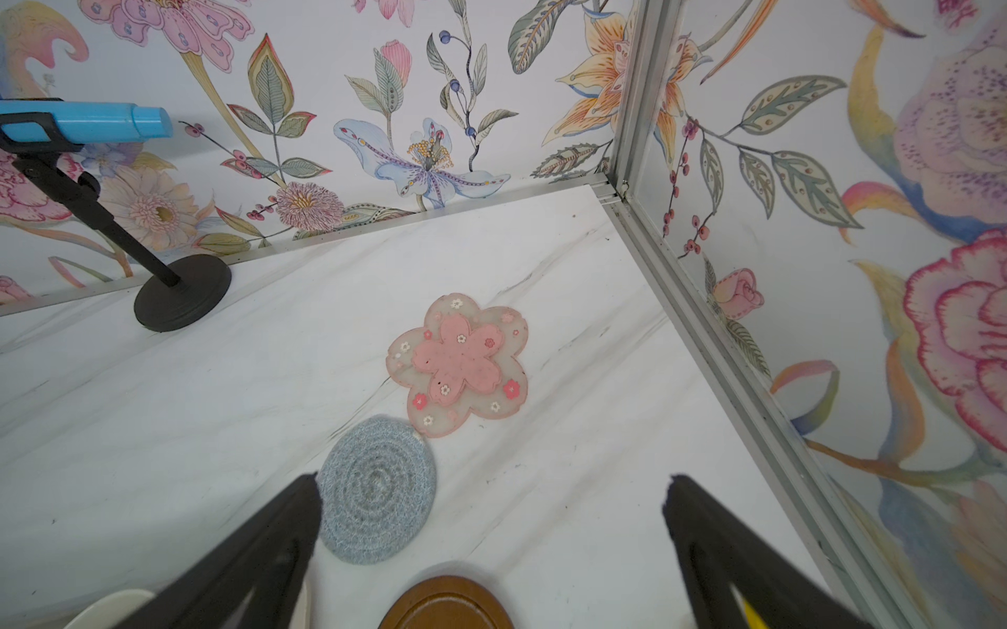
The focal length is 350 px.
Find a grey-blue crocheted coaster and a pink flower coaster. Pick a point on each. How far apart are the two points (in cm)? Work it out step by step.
Grey-blue crocheted coaster: pixel (375, 475), depth: about 31.0 cm
Pink flower coaster: pixel (452, 359), depth: about 37.1 cm
Offset in the image plane: about 10.5 cm
Depth offset = 37.1 - 31.0 = 6.1 cm
Total distance = sqrt(offset in the image plane^2 + depth offset^2) = sqrt(10.5^2 + 6.1^2) = 12.1 cm
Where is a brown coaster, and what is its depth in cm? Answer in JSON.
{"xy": [449, 601], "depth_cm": 25.0}
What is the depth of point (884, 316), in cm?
24.9
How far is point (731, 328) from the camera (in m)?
0.41
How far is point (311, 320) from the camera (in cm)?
42.2
